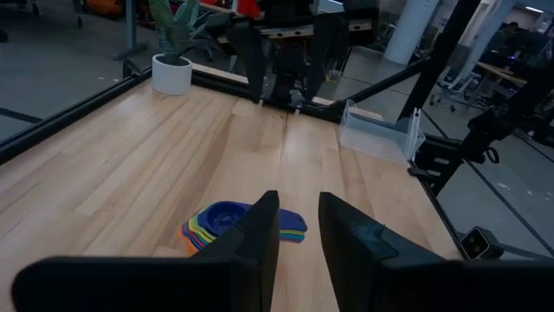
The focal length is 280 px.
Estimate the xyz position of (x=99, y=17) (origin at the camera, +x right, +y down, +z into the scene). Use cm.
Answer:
(-245.2, -192.5, 378.4)

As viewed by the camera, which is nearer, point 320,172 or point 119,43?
point 320,172

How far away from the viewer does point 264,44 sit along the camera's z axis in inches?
12.11

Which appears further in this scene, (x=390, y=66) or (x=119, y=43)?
(x=390, y=66)

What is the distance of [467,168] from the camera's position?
2.945 metres

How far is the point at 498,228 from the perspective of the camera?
2145 millimetres

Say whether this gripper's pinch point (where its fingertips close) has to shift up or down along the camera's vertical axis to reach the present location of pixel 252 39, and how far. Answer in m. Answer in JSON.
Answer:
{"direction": "up", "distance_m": 0.143}

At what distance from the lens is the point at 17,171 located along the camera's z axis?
1.257 feet

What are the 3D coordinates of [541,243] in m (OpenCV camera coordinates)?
(2.012, 0.644, 2.126)

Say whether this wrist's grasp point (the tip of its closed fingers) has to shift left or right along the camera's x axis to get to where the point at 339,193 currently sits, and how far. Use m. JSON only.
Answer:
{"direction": "right", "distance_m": 0.106}

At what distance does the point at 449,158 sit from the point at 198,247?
2.682ft

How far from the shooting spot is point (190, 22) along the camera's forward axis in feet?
2.156

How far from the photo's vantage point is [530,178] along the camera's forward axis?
3.165 metres

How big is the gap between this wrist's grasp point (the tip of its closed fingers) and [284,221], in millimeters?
236

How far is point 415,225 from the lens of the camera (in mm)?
513

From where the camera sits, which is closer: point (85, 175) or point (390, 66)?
point (85, 175)

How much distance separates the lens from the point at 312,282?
36.0 centimetres

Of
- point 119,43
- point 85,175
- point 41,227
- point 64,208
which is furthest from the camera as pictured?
point 119,43

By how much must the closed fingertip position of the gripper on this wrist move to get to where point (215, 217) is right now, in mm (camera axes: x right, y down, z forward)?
(-82, 48, 213)

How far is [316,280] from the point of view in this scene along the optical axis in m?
0.362

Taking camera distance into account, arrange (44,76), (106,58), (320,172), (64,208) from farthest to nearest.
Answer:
(106,58), (44,76), (320,172), (64,208)

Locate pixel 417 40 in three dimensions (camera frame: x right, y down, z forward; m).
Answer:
(2.388, -2.035, 4.775)

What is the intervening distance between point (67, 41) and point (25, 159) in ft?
10.787

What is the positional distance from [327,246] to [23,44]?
11.630 ft

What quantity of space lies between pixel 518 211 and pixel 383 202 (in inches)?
107.06

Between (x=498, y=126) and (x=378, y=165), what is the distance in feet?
1.272
